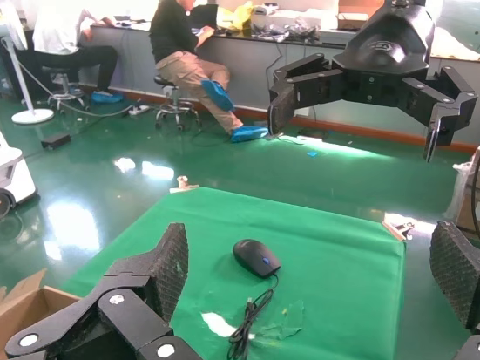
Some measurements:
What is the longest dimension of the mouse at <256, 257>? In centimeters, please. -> About 8.5 cm, I think.
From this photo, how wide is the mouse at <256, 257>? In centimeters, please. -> About 5.5 cm, judging by the image.
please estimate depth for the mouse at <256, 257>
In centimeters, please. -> About 65.6 cm from the camera.
